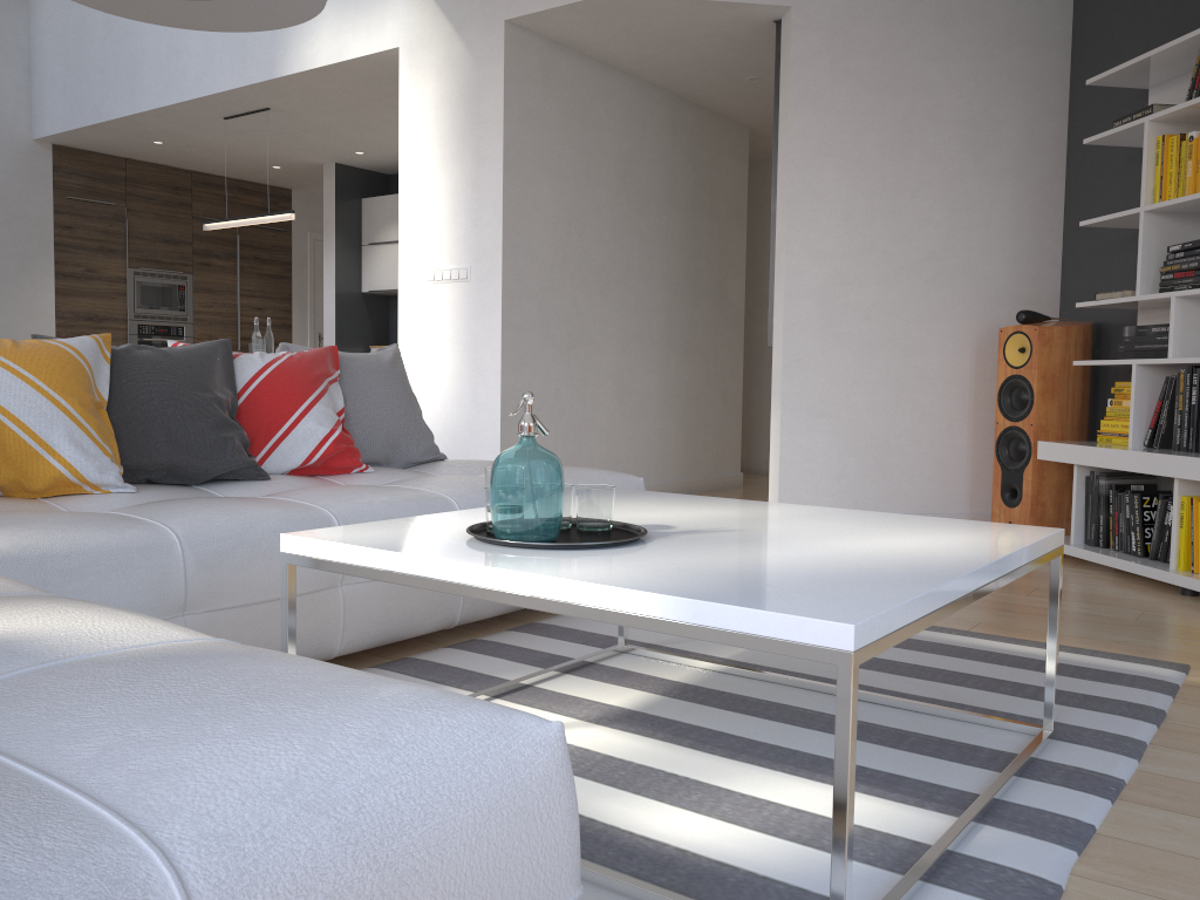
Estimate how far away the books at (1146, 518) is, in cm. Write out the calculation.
Endpoints: (1150, 486), (1139, 556)
True size ~ 27.9 cm
Apparent size = sqrt((1150 - 1139)**2 + (556 - 486)**2) = 71 px
Focal length ~ 1040 px
Depth = focal length * true size / apparent size = 1040 * 27.9 / 71 = 408.7 cm
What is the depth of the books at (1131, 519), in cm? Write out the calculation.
Endpoints: (1136, 483), (1136, 554)
True size ~ 28.9 cm
Apparent size = 554 - 483 = 71 px
Depth = focal length * true size / apparent size = 1040 * 28.9 / 71 = 423.3 cm
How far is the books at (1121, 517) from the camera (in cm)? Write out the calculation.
Endpoints: (1121, 471), (1121, 551)
True size ~ 33.2 cm
Apparent size = 551 - 471 = 80 px
Depth = focal length * true size / apparent size = 1040 * 33.2 / 80 = 431.6 cm
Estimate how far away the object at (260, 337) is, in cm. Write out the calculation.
Endpoints: (269, 317), (269, 353)
True size ~ 23.7 cm
Apparent size = 353 - 317 = 36 px
Depth = focal length * true size / apparent size = 1040 * 23.7 / 36 = 684.7 cm
